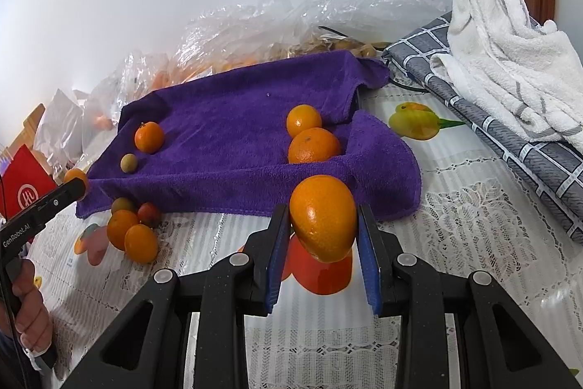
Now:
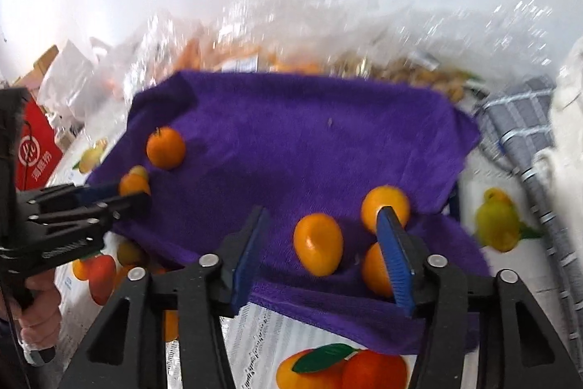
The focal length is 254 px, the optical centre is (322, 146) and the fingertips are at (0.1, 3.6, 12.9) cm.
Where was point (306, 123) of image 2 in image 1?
[251, 99]
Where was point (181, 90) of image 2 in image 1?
[158, 102]
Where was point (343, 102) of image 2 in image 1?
[277, 79]
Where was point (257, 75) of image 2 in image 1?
[212, 77]
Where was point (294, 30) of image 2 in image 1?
[235, 40]
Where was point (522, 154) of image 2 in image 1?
[420, 67]
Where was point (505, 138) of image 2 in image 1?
[405, 63]
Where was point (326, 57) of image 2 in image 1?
[261, 53]
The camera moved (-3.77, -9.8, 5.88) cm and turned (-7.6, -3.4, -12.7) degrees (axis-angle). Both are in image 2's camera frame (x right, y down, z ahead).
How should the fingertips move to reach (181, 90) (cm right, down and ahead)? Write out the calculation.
Same point in image 1: (158, 102)
Lens distortion: too large to triangulate
Depth by eye ≈ 28.0 cm
Right of the camera ≈ -17.8 cm
Down from the camera ≈ -7.1 cm
Offset = (right, down, depth) - fingertips = (-17.8, -7.1, 28.0) - (0.1, 3.6, 12.9) = (-17.9, -10.7, 15.1) cm
Is that point where the fingertips would close? no
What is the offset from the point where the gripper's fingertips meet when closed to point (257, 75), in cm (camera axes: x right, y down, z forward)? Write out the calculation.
Same point in image 1: (212, 77)
Lens distortion: too large to triangulate
Depth by eye ≈ 27.1 cm
Right of the camera ≈ -7.3 cm
Down from the camera ≈ -8.0 cm
Offset = (right, down, depth) - fingertips = (-7.3, -8.0, 27.1) - (0.1, 3.6, 12.9) = (-7.4, -11.6, 14.2) cm
Is that point where the fingertips would close? no
